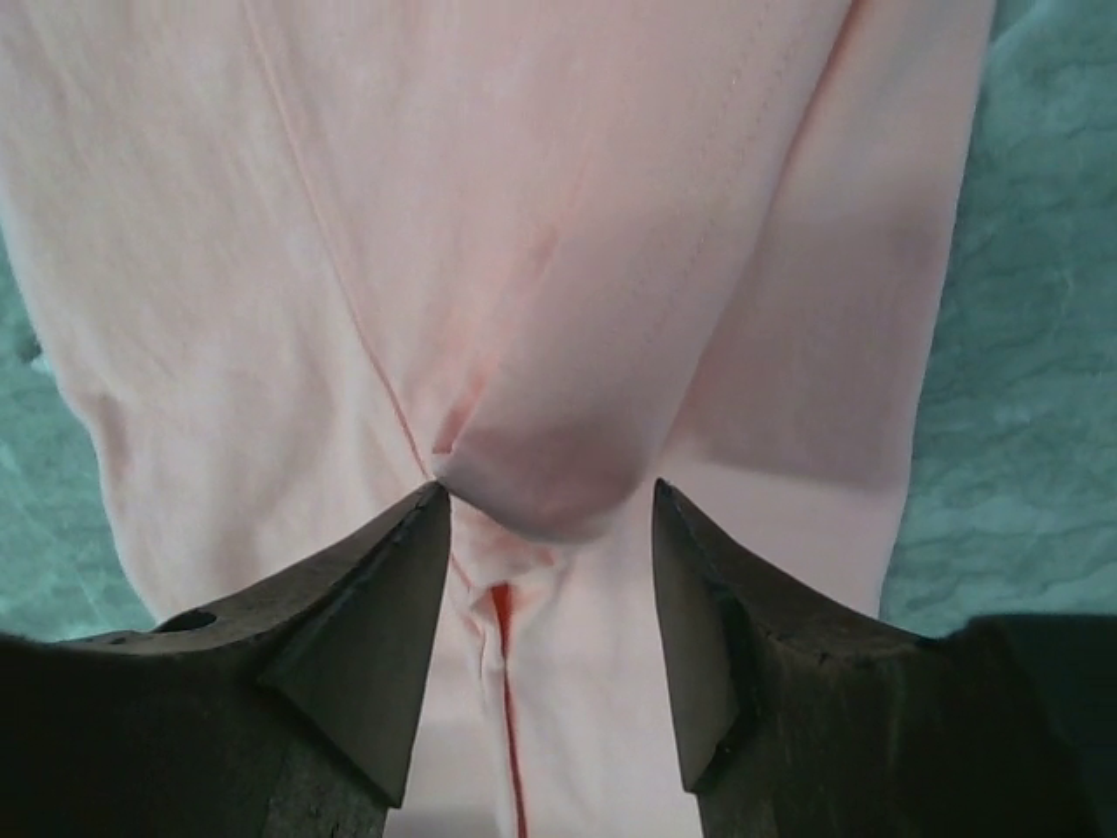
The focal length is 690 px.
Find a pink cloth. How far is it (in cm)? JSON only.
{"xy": [541, 254], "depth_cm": 15.5}
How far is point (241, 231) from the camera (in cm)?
17.2
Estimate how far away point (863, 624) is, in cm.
7.5
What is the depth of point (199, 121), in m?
0.161
